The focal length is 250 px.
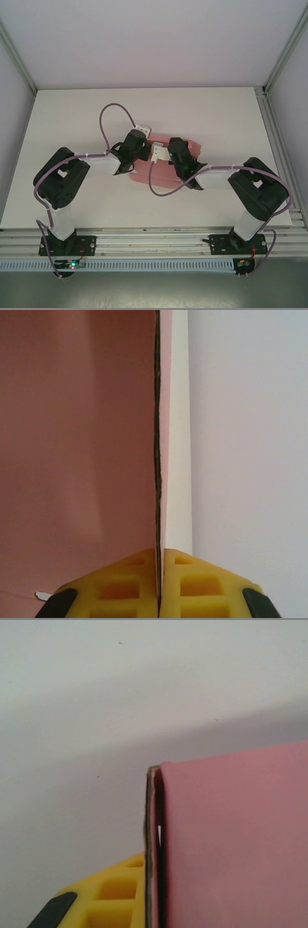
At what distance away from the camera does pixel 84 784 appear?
0.519 ft

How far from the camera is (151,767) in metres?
0.156

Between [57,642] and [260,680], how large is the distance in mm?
169

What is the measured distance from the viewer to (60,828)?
0.147m

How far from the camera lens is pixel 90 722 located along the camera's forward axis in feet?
0.585

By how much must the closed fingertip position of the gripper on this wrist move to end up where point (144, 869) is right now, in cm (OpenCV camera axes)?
(-1.0, -0.5, -1.6)

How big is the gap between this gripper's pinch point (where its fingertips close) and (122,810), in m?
0.064

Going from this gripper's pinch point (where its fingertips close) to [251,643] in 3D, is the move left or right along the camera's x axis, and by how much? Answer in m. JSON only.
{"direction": "right", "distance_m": 0.077}

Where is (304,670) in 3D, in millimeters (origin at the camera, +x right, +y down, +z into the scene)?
(123, -84, 197)

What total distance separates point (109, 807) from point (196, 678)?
0.393 ft

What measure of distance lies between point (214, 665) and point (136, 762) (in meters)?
0.106

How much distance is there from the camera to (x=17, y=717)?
0.181m

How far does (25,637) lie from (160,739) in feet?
0.495

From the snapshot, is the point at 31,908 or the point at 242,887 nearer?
the point at 242,887

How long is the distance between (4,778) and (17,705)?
0.057m

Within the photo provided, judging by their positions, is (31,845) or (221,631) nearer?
(31,845)

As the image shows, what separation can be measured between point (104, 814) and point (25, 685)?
0.397ft

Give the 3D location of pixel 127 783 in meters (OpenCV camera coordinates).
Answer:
(-0.016, 0.006, 0.158)

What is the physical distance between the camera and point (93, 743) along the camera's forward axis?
0.171m

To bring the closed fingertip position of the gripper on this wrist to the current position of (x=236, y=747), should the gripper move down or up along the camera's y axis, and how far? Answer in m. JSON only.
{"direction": "up", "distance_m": 0.053}

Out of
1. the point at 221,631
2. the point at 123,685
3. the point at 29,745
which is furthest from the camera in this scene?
the point at 221,631

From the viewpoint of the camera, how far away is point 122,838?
0.144 meters

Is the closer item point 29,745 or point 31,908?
point 31,908

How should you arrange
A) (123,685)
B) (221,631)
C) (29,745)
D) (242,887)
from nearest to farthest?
(242,887) → (29,745) → (123,685) → (221,631)

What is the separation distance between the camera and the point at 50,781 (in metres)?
0.159

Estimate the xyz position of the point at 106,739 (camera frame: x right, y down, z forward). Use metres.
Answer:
(-0.032, -0.024, 0.172)

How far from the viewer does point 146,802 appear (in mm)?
152
